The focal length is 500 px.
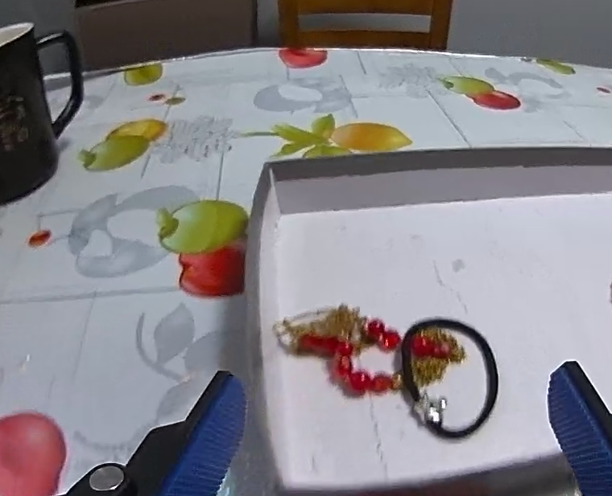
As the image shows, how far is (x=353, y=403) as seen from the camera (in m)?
0.19

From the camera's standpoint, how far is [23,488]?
0.16m

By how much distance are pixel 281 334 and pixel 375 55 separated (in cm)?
42.0

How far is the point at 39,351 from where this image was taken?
0.22m

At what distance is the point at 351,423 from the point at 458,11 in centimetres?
138.6

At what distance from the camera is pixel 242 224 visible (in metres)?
0.29

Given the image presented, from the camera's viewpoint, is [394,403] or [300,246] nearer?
[394,403]

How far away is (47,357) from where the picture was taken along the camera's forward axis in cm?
21.7

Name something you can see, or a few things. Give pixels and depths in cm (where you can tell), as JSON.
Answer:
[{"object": "black cord bracelet", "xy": [472, 378]}, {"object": "black mug", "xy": [5, 120], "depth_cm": 29.6}]

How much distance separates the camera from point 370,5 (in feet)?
3.40

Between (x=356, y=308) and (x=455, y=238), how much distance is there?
0.275 ft

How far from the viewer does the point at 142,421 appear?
190 millimetres

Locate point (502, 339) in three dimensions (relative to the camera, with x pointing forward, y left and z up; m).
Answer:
(0.211, -0.089, -0.042)

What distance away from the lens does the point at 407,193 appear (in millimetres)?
290

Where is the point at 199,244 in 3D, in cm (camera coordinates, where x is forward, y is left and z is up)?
(27.9, 6.1, 0.2)

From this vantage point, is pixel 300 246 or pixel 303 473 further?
pixel 300 246

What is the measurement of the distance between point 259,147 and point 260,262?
0.16 m

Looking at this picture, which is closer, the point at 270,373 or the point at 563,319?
the point at 270,373
